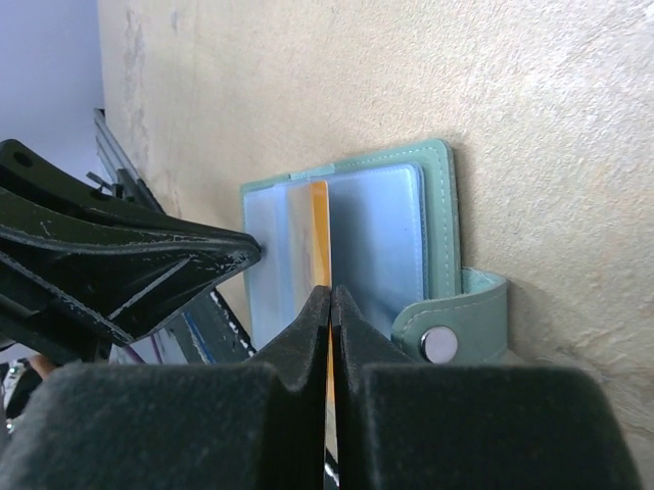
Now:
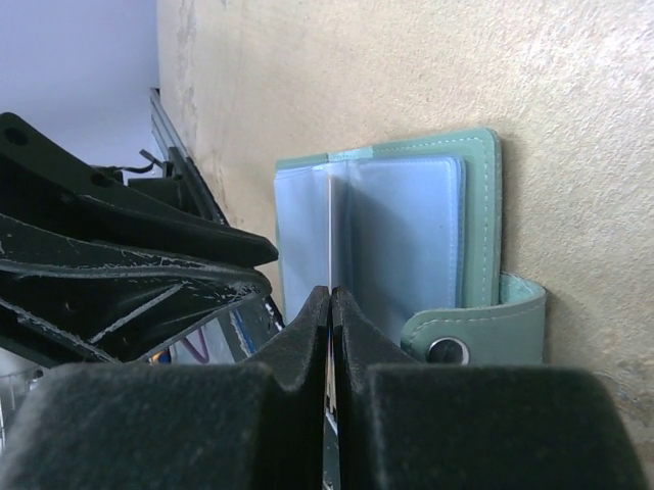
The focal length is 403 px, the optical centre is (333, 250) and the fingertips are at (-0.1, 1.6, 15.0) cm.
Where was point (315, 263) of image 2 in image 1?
[280, 278]
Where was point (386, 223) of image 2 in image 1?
[354, 228]
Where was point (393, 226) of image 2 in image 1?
[361, 230]
